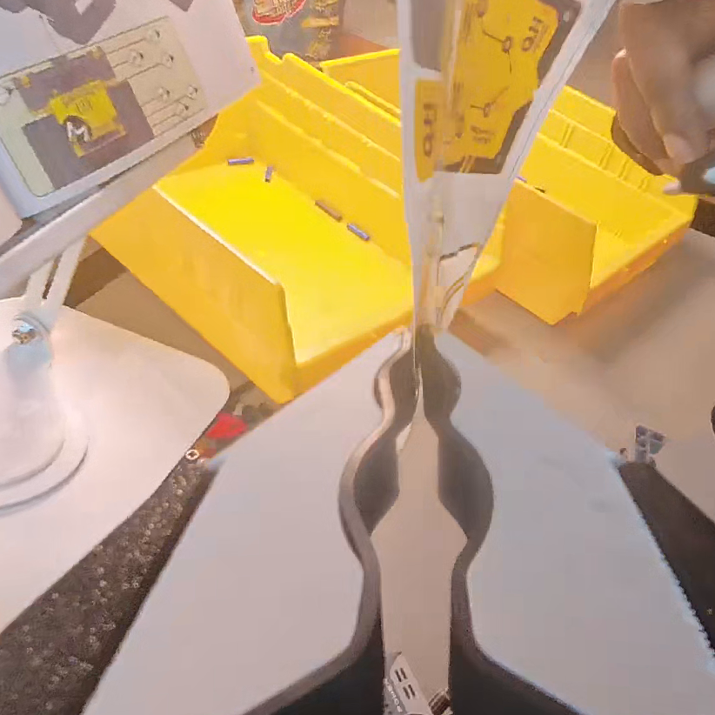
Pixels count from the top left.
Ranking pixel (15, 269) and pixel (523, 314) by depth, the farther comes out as pixel (523, 314).
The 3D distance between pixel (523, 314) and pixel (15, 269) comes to 40.3 cm.
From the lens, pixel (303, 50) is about 74.1 cm away.
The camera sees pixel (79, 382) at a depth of 44.3 cm.
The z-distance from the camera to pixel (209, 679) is 6.8 cm.
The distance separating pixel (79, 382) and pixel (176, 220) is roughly 11.4 cm.
